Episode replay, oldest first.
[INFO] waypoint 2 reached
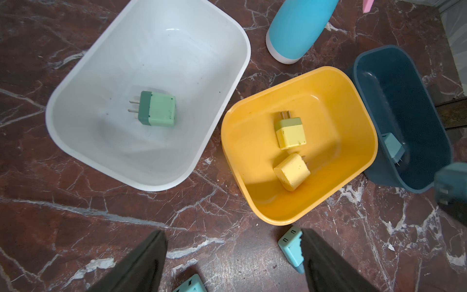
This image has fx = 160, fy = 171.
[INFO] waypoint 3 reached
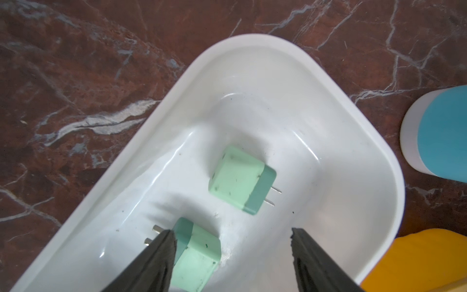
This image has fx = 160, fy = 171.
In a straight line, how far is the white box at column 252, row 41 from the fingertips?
102 mm
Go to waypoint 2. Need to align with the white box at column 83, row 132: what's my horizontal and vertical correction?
182 mm left, 12 mm up
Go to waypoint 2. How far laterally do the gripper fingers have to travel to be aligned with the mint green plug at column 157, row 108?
103 mm left
